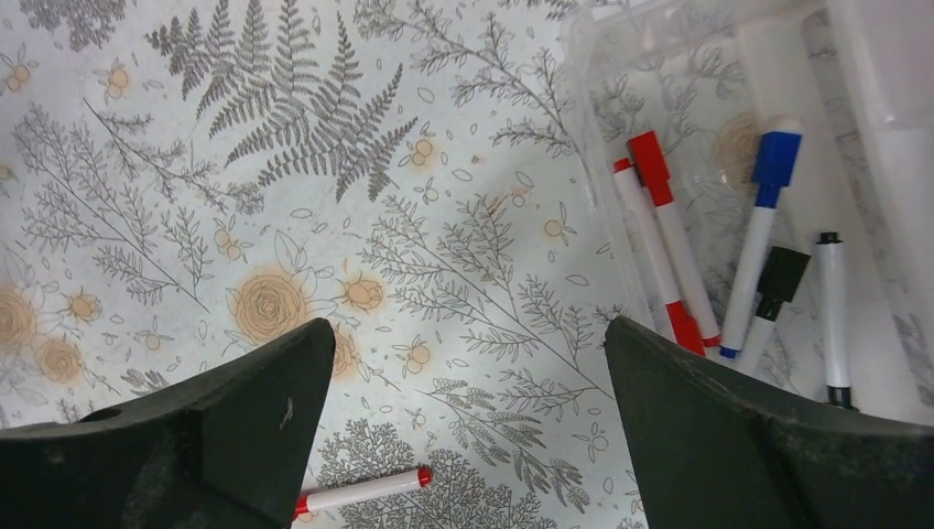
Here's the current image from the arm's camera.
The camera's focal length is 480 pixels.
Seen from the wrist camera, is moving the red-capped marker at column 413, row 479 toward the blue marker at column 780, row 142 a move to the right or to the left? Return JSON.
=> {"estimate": "right"}
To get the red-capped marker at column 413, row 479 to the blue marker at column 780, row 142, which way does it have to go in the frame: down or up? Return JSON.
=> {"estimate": "up"}
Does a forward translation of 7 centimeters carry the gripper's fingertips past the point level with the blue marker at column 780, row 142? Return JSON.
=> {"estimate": false}
